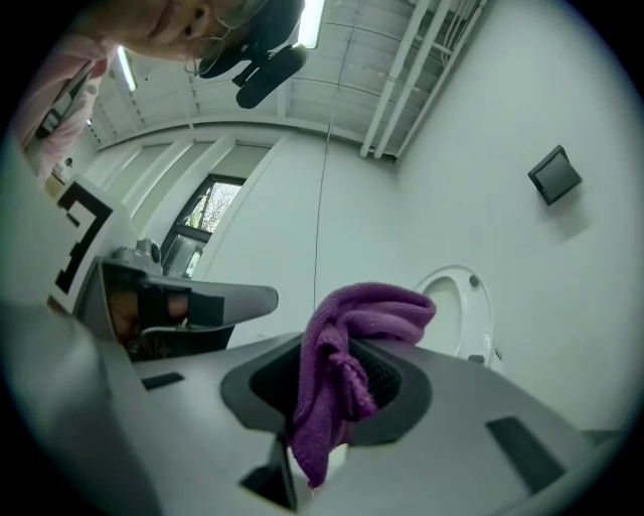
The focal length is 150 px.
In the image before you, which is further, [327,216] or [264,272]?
[327,216]

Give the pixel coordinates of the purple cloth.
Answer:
[342,348]

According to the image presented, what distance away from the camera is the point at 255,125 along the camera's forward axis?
1.684 m

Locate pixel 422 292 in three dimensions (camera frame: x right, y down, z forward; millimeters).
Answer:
(340, 128, 485)

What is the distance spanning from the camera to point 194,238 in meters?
1.241

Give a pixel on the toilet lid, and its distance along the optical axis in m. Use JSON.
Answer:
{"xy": [465, 308], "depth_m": 0.277}

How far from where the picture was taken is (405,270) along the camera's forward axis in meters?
1.160

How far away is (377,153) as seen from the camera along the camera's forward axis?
5.391 ft

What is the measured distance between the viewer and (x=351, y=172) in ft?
5.171

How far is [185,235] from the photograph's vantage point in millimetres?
1224

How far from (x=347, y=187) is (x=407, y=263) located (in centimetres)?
92.0

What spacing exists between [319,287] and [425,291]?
67.0cm

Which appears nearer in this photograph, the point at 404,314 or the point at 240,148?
the point at 404,314

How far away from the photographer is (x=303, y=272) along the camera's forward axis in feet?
3.399

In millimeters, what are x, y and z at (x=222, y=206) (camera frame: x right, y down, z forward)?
(-1182, -579, 1490)

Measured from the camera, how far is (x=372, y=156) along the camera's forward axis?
183.4 cm

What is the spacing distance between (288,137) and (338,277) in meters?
1.939

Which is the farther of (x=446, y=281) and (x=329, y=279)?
(x=329, y=279)

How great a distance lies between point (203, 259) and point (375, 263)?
1305 millimetres
